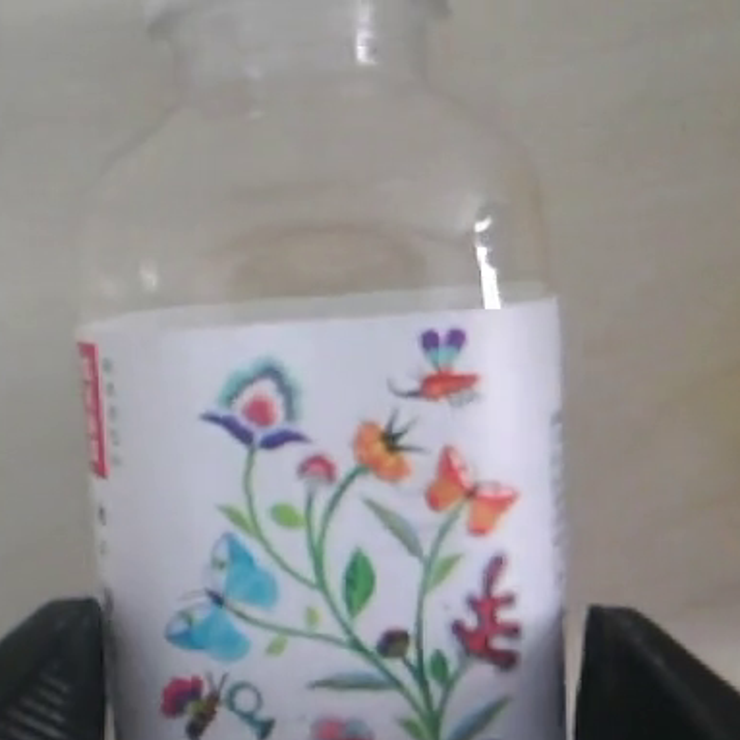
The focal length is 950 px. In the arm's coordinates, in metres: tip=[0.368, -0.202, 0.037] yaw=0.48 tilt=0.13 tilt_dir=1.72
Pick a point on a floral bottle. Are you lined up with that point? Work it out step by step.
Floral bottle: pixel (327, 582)
Spot straight below the gripper: (355, 674)
Offset right in the picture ≈ -0.004 m
Offset up in the picture ≈ 0.016 m
Picture right, in the arm's axes = (cos(yaw), sin(yaw)) = (cos(0.48), sin(0.48)) = (0.887, 0.462)
Picture up, in the arm's axes = (-sin(yaw), cos(yaw)) = (-0.462, 0.887)
Move = offset right * picture right + offset up * picture up = -0.004 * (0.887, 0.462) + 0.016 * (-0.462, 0.887) = (-0.011, 0.012) m
Target = tip + move = (0.368, -0.202) + (-0.011, 0.012) = (0.357, -0.190) m
Distance to move = sqrt((-0.011)^2 + 0.012^2) = 0.016 m
Lined up (within 0.02 m)? 0.016 < 0.02, so yes
